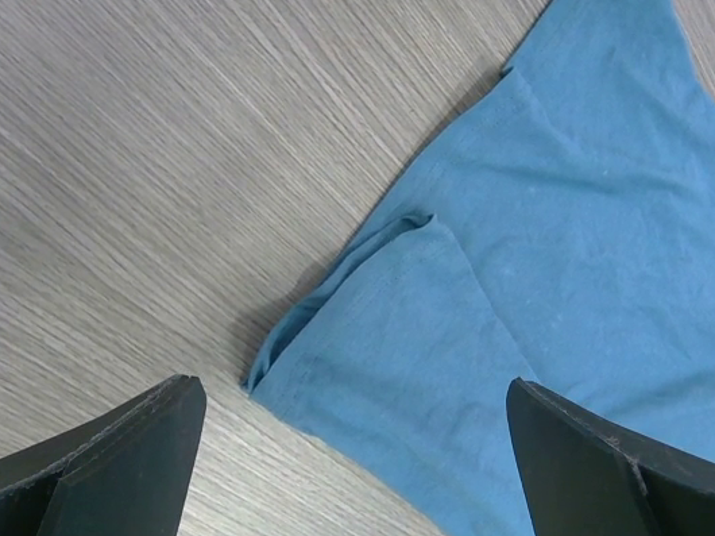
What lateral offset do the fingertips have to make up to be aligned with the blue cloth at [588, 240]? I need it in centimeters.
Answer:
Right: 14 centimeters.
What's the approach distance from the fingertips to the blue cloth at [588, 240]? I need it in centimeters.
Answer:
Around 17 centimeters.
